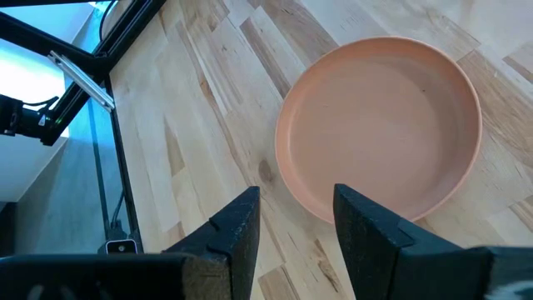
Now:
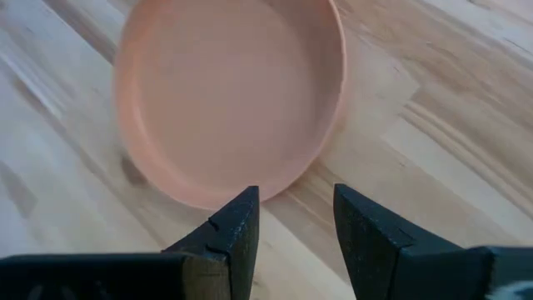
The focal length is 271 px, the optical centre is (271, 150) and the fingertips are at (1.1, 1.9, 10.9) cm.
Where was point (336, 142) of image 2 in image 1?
[446, 210]
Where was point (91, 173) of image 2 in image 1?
[233, 161]
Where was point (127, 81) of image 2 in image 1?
[288, 110]
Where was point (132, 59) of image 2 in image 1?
[300, 96]
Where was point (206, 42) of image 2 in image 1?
[360, 101]
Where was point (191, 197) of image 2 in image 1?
[312, 207]
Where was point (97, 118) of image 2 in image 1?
[253, 125]
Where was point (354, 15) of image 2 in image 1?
[492, 117]
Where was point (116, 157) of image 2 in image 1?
[257, 158]
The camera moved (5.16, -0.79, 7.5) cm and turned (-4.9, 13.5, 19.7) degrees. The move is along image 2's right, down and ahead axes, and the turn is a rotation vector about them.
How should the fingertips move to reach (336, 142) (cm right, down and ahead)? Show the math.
Same point in image 1: (446, 210)
Lens distortion: small
With the camera's turn undone = (446, 210) rotated by (4.9, -13.5, -19.7) degrees = (371, 136)
Shift in x = 371 - 336 = 35 px
Pixels from centre = 371 - 271 = 100 px
Depth = (focal length * move right - pixels from centre * move ahead) / shift = (271 * 5.16 - 100 * 7.5) / 35 = (1398.36 - 750) / 35 = 648.36 / 35 = 18.5 cm
Right of the camera = (x - centre x) * depth / focal length = (336 - 271) * 18.5 / 271 = 4.4 cm
Down from the camera = (y - centre y) * depth / focal length = (142 - 150) * 18.5 / 271 = -0.5 cm
Offset = (right, down, depth) - fingertips = (4.4, -0.5, 18.5) - (1.1, 1.9, 10.9) = (3.3, -2.4, 7.6) cm
Would the fingertips close on that exact spot? no
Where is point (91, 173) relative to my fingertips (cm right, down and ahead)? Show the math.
Same point in image 1: (233, 161)
Lens distortion: small
With the camera's turn undone = (233, 161) rotated by (4.9, -13.5, -19.7) degrees = (168, 162)
Shift in x = 168 - 91 = 77 px
Pixels from centre = 168 - 271 = -103 px
Depth = (focal length * move right - pixels from centre * move ahead) / shift = (271 * 5.16 - (-103) * 7.5) / 77 = (1398.36 - (-772.5)) / 77 = 2170.86 / 77 = 28.2 cm
Right of the camera: about -19.0 cm
Down from the camera: about 2.4 cm
Offset = (right, down, depth) - fingertips = (-19.0, 2.4, 28.2) - (1.1, 1.9, 10.9) = (-20.1, 0.5, 17.3) cm
Would the fingertips close on that exact spot? no
